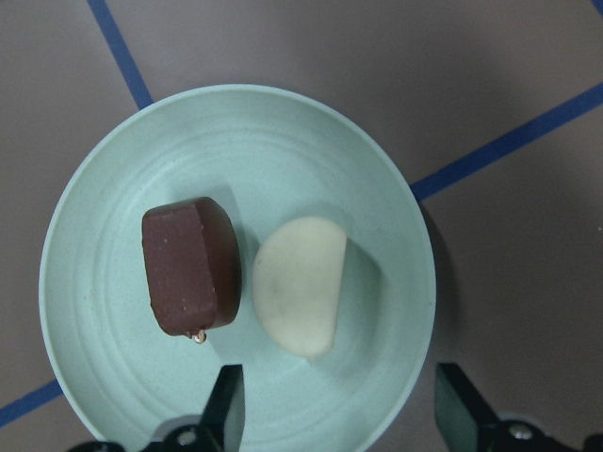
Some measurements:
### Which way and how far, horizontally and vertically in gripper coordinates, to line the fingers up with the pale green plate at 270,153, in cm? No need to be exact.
3cm left, then 9cm up

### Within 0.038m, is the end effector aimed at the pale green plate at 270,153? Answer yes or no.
no

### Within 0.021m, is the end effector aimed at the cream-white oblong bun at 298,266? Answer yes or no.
no

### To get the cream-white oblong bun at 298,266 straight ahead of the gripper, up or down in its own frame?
up

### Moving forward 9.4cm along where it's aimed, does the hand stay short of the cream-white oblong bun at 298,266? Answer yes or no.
no

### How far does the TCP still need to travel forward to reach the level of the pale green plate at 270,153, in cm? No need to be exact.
about 8cm

